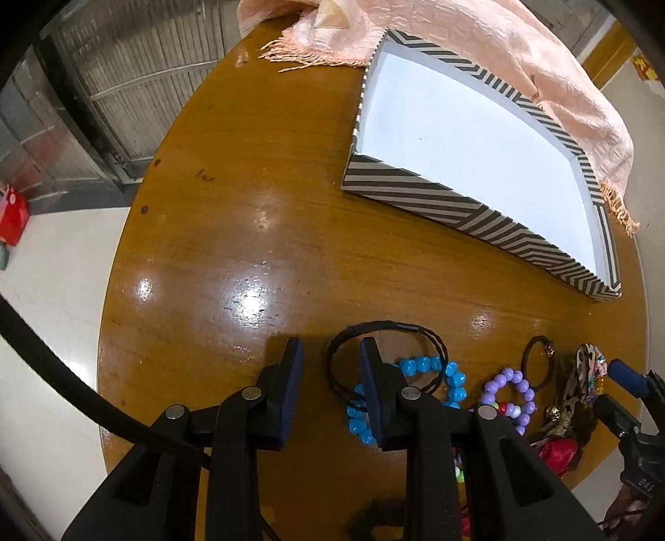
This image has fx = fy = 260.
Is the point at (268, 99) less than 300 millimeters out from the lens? yes
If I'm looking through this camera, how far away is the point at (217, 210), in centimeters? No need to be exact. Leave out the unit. 14
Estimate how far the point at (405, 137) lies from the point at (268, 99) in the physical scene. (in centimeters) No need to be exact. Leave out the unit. 12
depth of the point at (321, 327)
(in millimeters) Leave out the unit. 133
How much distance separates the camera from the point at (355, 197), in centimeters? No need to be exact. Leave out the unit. 15
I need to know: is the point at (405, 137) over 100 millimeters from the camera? yes
